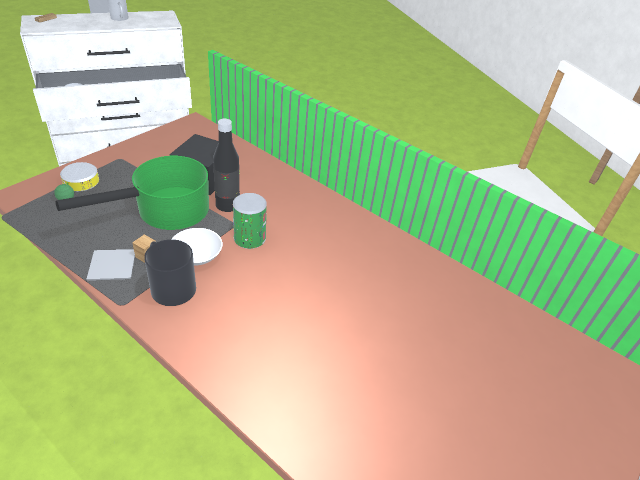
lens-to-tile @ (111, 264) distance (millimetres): 1098
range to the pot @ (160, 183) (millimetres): 1293
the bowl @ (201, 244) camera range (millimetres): 1167
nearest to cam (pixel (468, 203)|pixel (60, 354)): pixel (468, 203)
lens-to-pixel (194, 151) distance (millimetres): 1300
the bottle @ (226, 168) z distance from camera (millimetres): 1186
